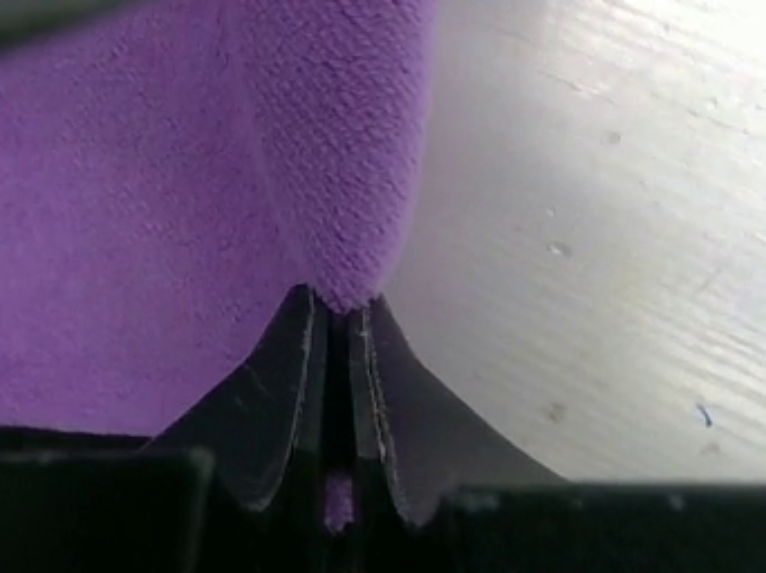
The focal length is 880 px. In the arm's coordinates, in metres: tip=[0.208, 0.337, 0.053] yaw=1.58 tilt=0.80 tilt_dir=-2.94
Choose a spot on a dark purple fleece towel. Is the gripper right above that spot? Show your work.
Dark purple fleece towel: pixel (131, 180)
Spot straight below the gripper: (381, 269)
Offset right in the picture ≈ -0.051 m
Offset up in the picture ≈ 0.019 m
Picture right, in the arm's axes = (cos(yaw), sin(yaw)) = (cos(1.58), sin(1.58)) = (-0.009, 1.000)
Picture up, in the arm's axes = (-sin(yaw), cos(yaw)) = (-1.000, -0.009)
Move = offset right · picture right + offset up · picture up = -0.051 · (-0.009, 1.000) + 0.019 · (-1.000, -0.009) = (-0.019, -0.051) m
New position = tip + move = (0.208, 0.337) + (-0.019, -0.051) = (0.189, 0.286) m
Distance to move = √((-0.019)² + (-0.051)²) = 0.054 m
Lined up (within 0.02 m)? 0.054 ≥ 0.02, so no
